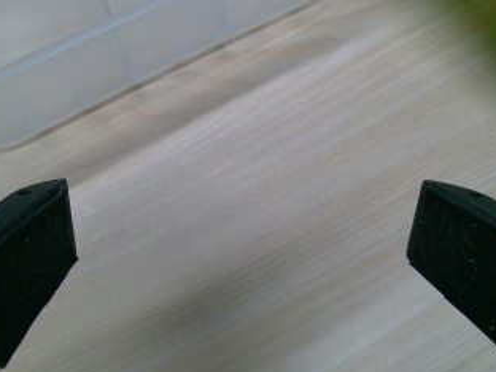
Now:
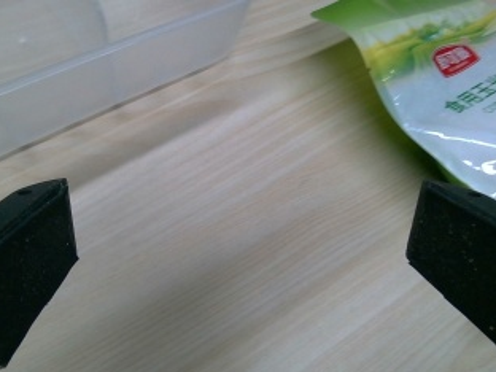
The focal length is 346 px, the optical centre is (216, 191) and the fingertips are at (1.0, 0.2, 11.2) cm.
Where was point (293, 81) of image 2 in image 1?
[401, 15]
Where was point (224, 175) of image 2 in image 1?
[333, 111]
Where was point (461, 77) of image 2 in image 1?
out of view
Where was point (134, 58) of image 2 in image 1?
out of view
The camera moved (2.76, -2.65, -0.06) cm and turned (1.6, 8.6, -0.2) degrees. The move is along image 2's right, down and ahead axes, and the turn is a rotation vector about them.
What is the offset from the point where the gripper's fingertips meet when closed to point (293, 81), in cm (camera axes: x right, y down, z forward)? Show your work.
In image 1: (401, 15)
Lens distortion: small
With the camera's turn undone = (401, 15) rotated by (-1.6, -8.6, 0.2) degrees = (337, 38)
Shift in x = 337 - 293 = 44 px
Pixels from centre = 337 - 216 = 121 px
Depth = (focal length * move right - pixels from centre * move ahead) / shift = (346 * 2.76 - 121 * (-0.06)) / 44 = (954.96 - (-7.26)) / 44 = 962.22 / 44 = 21.9 cm
Right of the camera = (x - centre x) * depth / focal length = (293 - 216) * 21.9 / 346 = 4.9 cm
Down from the camera = (y - centre y) * depth / focal length = (81 - 191) * 21.9 / 346 = -7.0 cm
Offset = (right, down, depth) - fingertips = (4.9, -7.0, 21.9) - (1.0, 0.2, 11.2) = (3.9, -7.2, 10.7) cm
Is that point where the fingertips would close? no
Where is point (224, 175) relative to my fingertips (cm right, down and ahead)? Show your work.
In image 1: (333, 111)
Lens distortion: small
With the camera's turn undone = (333, 111) rotated by (-1.6, -8.6, 0.2) degrees = (277, 124)
Shift in x = 277 - 224 = 53 px
Pixels from centre = 277 - 216 = 61 px
Depth = (focal length * move right - pixels from centre * move ahead) / shift = (346 * 2.76 - 61 * (-0.06)) / 53 = (954.96 - (-3.66)) / 53 = 958.62 / 53 = 18.1 cm
Right of the camera = (x - centre x) * depth / focal length = (224 - 216) * 18.1 / 346 = 0.4 cm
Down from the camera = (y - centre y) * depth / focal length = (175 - 191) * 18.1 / 346 = -0.8 cm
Offset = (right, down, depth) - fingertips = (0.4, -0.8, 18.1) - (1.0, 0.2, 11.2) = (-0.6, -1.0, 6.9) cm
Is that point where the fingertips would close? no
